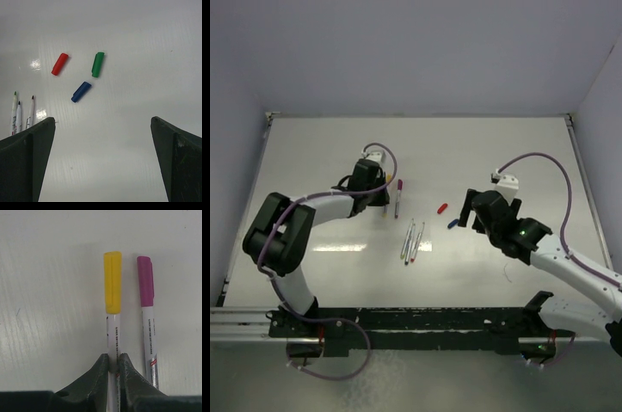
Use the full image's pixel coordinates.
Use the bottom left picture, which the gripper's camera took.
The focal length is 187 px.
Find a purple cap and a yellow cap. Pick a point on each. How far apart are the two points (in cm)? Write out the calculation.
Purple cap: at (145, 282), depth ≈ 15.5 cm
Yellow cap: at (112, 282), depth ≈ 11.6 cm
Difference across the image ≈ 2.6 cm
Depth difference = 15.5 − 11.6 = 3.9 cm
Distance = √(difference across the image² + depth difference²) = √(2.6² + 3.9²) = 4.7 cm
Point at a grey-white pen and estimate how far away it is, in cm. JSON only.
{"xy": [113, 329], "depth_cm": 13.1}
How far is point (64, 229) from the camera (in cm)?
14.4
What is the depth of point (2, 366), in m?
0.141
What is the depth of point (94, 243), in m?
0.150
